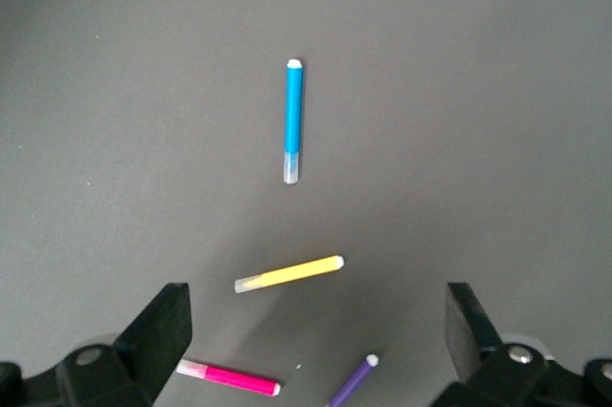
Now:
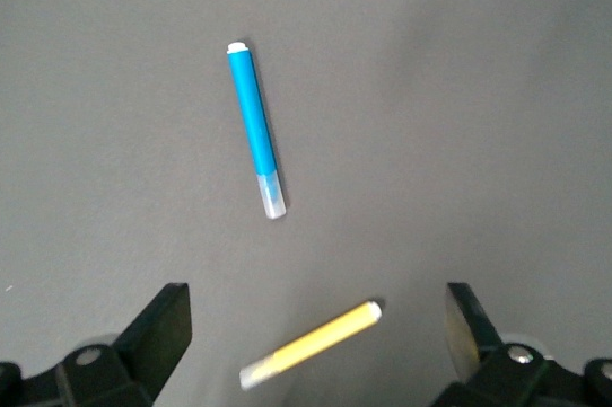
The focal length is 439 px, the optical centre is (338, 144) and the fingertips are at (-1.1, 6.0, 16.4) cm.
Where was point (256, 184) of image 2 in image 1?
[282, 157]
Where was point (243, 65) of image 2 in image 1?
[296, 78]
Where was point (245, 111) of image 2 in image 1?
[289, 108]
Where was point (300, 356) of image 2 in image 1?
[281, 280]
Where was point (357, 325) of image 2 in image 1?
[324, 268]
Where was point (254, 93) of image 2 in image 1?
[298, 97]
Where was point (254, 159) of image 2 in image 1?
[285, 141]
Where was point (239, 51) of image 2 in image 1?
[294, 68]
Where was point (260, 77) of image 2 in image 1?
[305, 87]
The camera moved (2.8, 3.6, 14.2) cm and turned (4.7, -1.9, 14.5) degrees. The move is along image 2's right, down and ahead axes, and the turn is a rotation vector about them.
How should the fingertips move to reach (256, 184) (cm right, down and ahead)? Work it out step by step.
In image 1: (282, 157)
Lens distortion: small
Without the rotation = (282, 157) rotated by (-4.7, 1.9, -14.5) degrees = (306, 205)
Disparity in x = 306 − 256 = 50 px
Pixels from centre = 306 − 338 = -32 px
Depth = (focal length × move right − pixels from centre × move ahead) ÷ disparity = (439 × 2.8 − (-32) × 14.2) ÷ 50 = (1229.2 − (-454.4)) ÷ 50 = 1683.6 ÷ 50 = 33.7 cm
Right of the camera = (x − centre x) × depth ÷ focal length = (256 − 338) × 33.7 ÷ 439 = -6.3 cm
Down from the camera = (y − centre y) × depth ÷ focal length = (184 − 144) × 33.7 ÷ 439 = 3.1 cm
From the fingertips = (right, down, depth) − fingertips = (-6.3, 3.1, 33.7) − (-1.1, 6.0, 16.4) = (-5.2, -2.9, 17.3) cm
If I closed now, would that point be between the fingertips? no
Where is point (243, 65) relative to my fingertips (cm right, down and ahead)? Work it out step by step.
In image 1: (296, 78)
Lens distortion: small
Without the rotation = (296, 78) rotated by (-4.7, 1.9, -14.5) degrees = (300, 125)
Disparity in y = 125 − 65 = 60 px
Pixels from centre = 125 − 144 = -19 px
Depth = (focal length × move down − pixels from centre × move ahead) ÷ disparity = (439 × 3.6 − (-19) × 14.2) ÷ 60 = (1580.4 − (-269.8)) ÷ 60 = 1850.2 ÷ 60 = 30.8 cm
Right of the camera = (x − centre x) × depth ÷ focal length = (243 − 338) × 30.8 ÷ 439 = -6.7 cm
Down from the camera = (y − centre y) × depth ÷ focal length = (65 − 144) × 30.8 ÷ 439 = -5.5 cm
From the fingertips = (right, down, depth) − fingertips = (-6.7, -5.5, 30.8) − (-1.1, 6.0, 16.4) = (-5.6, -11.5, 14.4) cm
If I closed now, would that point be between the fingertips? no
